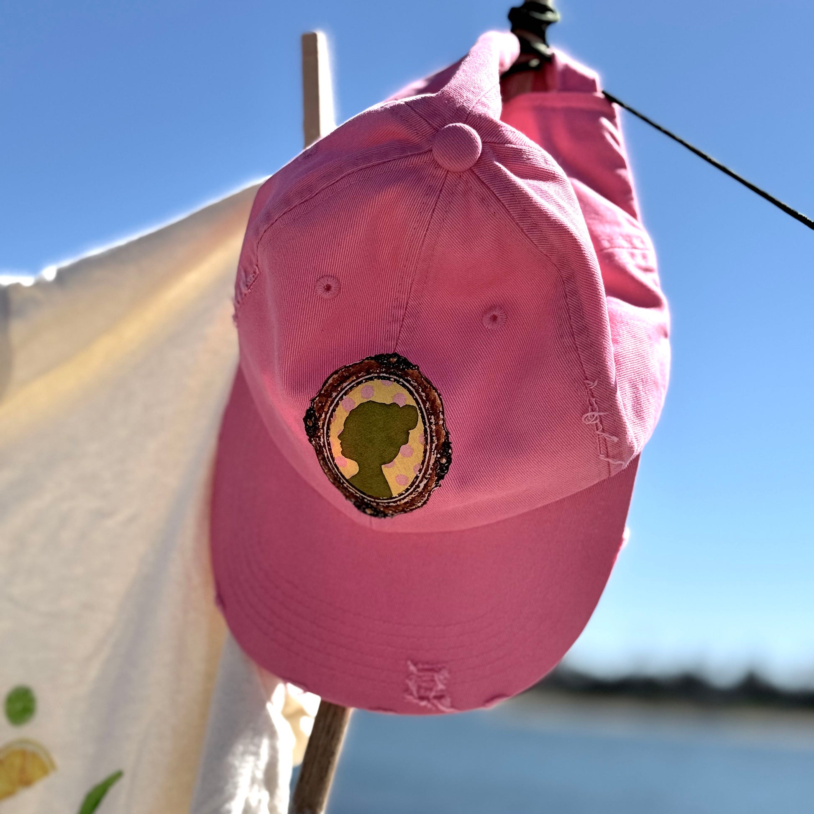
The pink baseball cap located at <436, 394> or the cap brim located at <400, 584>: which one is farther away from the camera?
Out of the pink baseball cap located at <436, 394> and the cap brim located at <400, 584>, the one further from the camera is the cap brim.
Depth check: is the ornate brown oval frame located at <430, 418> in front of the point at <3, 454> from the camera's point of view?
Yes.
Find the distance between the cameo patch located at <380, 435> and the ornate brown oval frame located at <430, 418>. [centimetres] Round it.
A string stretched from the cameo patch located at <380, 435> to the ornate brown oval frame located at <430, 418> would measure 2 cm.
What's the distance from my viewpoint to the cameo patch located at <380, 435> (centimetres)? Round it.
The cameo patch located at <380, 435> sits 52 cm from the camera.
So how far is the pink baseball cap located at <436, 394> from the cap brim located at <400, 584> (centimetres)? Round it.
As the crow flies, the pink baseball cap located at <436, 394> to the cap brim located at <400, 584> is 11 cm.
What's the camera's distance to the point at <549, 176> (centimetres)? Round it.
The distance between the camera and the point at <549, 176> comes out to 51 cm.
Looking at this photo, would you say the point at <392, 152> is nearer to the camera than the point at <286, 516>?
Yes.
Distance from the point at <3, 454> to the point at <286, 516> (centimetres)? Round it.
The vector from the point at <286, 516> to the point at <3, 454> has a length of 17 cm.
